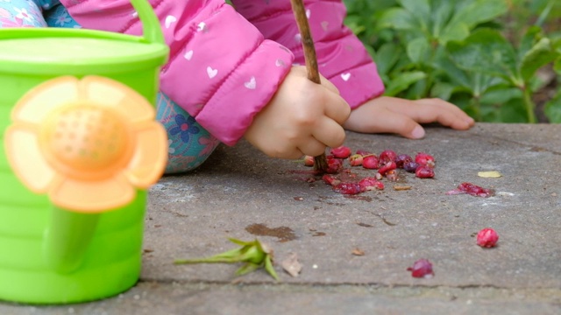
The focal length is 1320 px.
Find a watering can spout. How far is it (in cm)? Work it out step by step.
Position in the image: (68, 239)
Edge pixels: (56, 271), (78, 213)
Apparent span = √((78 − 56)² + (271 − 213)²) = 62 px
True span ≈ 3.2 cm
Distance = focal length × true span ÷ apparent span = 1320 × 3.2 ÷ 62 = 68.1 cm
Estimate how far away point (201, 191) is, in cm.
87.0
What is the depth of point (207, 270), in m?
0.742
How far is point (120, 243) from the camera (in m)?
0.702
